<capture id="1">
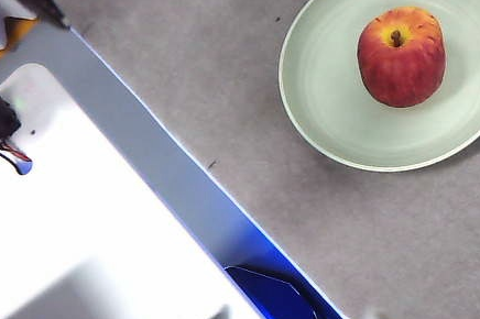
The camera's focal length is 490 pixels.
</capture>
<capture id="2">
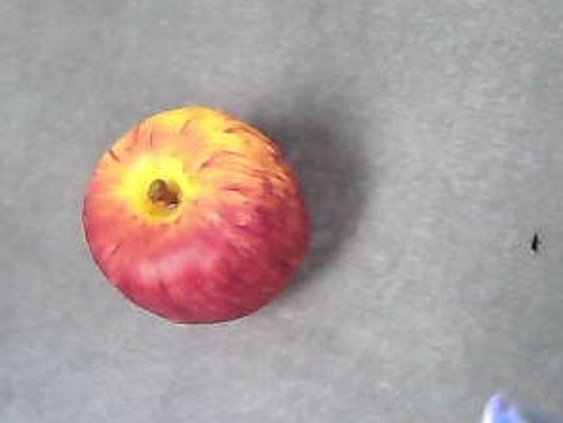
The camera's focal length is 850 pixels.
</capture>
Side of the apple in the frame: left.
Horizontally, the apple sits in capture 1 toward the right.
